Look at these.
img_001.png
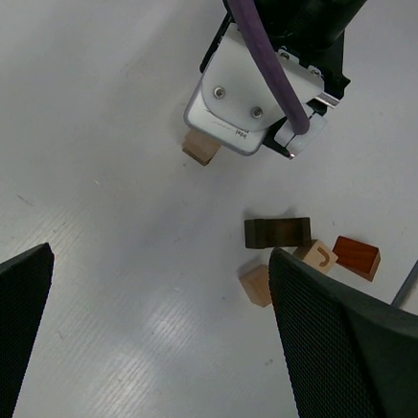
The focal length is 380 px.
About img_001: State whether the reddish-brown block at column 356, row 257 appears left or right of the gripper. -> Right
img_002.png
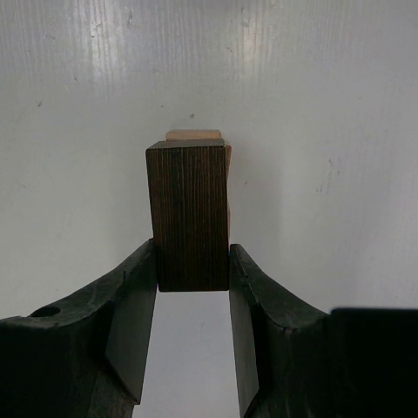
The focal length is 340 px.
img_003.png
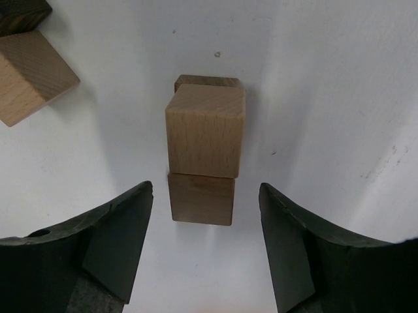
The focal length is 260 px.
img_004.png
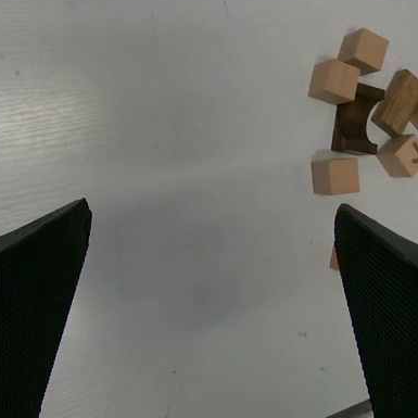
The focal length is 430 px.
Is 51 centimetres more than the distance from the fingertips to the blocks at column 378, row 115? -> Yes
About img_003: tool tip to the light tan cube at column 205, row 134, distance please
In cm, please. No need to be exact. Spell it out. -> Six centimetres
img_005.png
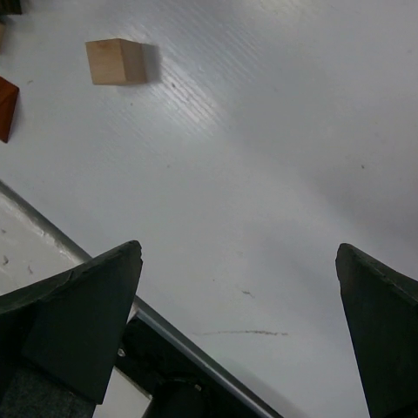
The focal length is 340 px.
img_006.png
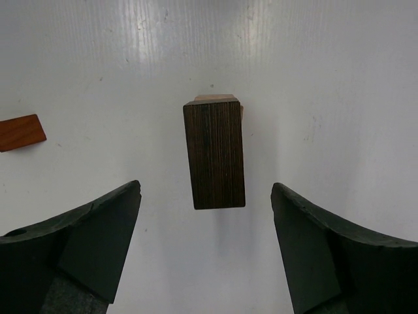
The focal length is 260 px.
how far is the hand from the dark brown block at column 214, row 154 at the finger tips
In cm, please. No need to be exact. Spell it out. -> Two centimetres
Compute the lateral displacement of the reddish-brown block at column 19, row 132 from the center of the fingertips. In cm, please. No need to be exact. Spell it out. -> Left by twenty centimetres
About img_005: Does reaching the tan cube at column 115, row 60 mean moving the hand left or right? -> Left
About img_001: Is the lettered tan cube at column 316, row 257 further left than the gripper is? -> No
